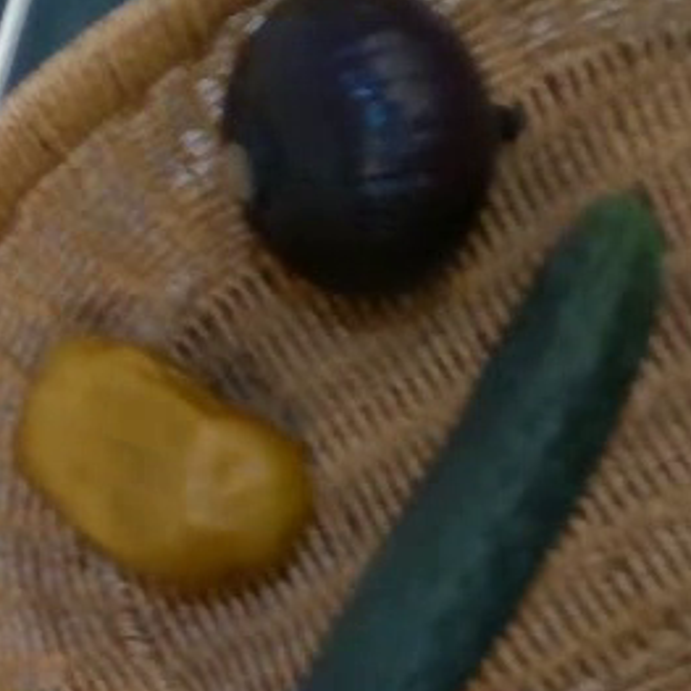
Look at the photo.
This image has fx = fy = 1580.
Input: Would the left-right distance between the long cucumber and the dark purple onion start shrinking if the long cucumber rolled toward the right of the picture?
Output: no
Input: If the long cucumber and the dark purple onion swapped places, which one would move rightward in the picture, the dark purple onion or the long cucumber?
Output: the dark purple onion
